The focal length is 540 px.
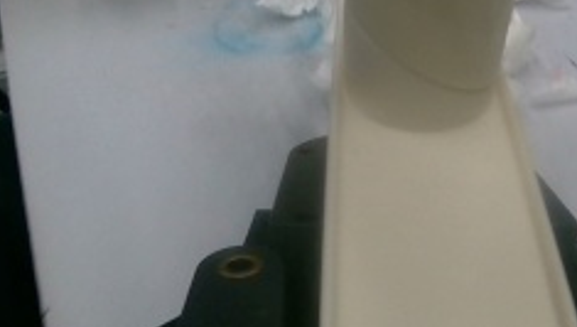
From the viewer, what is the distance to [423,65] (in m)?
0.091

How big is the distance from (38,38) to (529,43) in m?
0.208

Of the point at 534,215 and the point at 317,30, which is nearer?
the point at 534,215

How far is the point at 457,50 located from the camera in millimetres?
89

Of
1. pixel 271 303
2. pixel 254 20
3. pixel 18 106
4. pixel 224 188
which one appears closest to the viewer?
pixel 271 303

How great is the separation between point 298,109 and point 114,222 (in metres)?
0.075

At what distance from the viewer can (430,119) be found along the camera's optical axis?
0.300 ft

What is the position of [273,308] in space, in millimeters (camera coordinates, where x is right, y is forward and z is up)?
(-2, 66, -18)

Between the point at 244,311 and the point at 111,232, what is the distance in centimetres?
12.1

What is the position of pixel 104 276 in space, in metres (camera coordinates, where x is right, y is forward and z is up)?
(-0.054, 0.167, -0.034)

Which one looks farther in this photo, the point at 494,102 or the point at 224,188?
the point at 224,188

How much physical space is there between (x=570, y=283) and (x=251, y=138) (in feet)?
0.451

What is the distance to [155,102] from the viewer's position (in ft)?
0.693

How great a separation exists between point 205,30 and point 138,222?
0.314ft

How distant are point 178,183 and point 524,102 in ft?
0.429

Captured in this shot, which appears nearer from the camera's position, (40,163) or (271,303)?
(271,303)

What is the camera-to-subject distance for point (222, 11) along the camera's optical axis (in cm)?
24.4

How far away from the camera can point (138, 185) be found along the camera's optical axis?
0.187m

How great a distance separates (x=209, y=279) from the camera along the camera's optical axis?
0.239 ft

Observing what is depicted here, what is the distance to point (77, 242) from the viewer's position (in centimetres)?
17.6

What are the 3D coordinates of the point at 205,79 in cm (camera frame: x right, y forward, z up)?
(-3.2, 21.7, 3.3)

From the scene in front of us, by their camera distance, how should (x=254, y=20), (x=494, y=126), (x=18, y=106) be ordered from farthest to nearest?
(x=254, y=20), (x=18, y=106), (x=494, y=126)

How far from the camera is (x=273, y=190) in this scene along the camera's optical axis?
18.1 centimetres
